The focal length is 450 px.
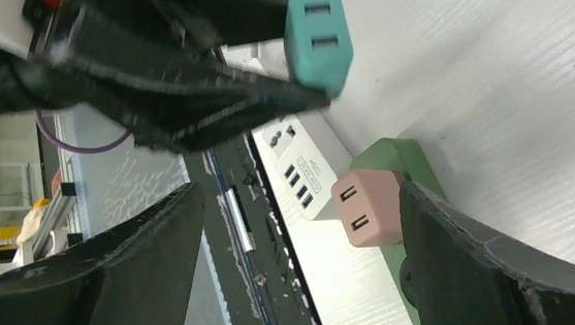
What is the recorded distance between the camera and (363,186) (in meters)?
0.24

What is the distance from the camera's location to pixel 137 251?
9.3 centimetres

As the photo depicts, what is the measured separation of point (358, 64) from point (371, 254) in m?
0.15

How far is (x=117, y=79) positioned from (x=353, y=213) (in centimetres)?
13.9

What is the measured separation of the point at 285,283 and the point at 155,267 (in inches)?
12.34

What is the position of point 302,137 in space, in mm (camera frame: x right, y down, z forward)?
(12, -20, 347)

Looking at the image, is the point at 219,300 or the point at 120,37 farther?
the point at 219,300

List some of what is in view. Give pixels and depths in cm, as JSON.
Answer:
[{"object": "pink plug", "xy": [368, 207], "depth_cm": 23.9}]

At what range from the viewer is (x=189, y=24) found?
23.7 cm

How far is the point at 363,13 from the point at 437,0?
65 mm

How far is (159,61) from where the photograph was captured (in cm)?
18.1

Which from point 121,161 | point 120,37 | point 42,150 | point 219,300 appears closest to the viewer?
point 120,37

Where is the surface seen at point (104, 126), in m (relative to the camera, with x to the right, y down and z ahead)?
(-0.309, -0.062, 0.764)

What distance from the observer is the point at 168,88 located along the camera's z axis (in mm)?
184

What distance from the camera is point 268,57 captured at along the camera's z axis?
0.43 meters

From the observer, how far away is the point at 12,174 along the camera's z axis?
4795mm

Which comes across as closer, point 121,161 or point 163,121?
point 163,121

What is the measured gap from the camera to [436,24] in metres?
0.29
